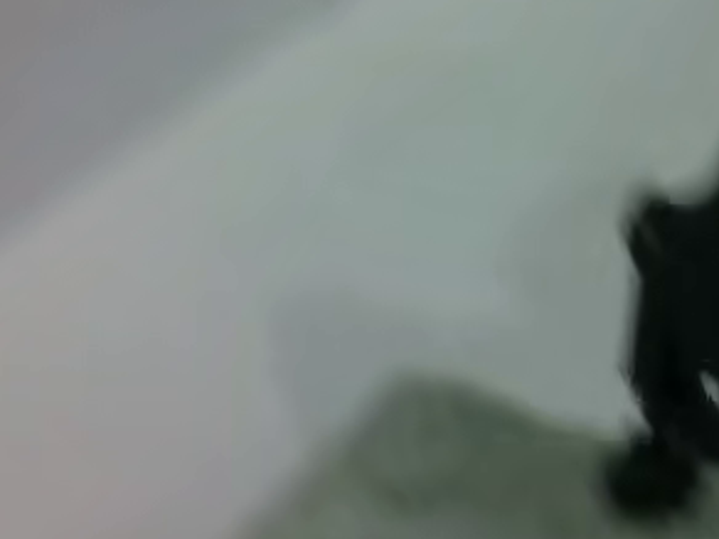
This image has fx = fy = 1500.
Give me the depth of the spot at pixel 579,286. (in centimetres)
49.6 centimetres or so.
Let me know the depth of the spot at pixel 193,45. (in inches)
That's 23.5 inches.
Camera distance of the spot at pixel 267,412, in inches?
About 17.3 inches from the camera.
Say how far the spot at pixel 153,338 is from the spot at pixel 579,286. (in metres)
approx 0.139 metres
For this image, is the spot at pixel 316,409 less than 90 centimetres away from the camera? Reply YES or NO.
YES
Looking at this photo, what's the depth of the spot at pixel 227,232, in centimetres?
It's about 52.3 centimetres away.
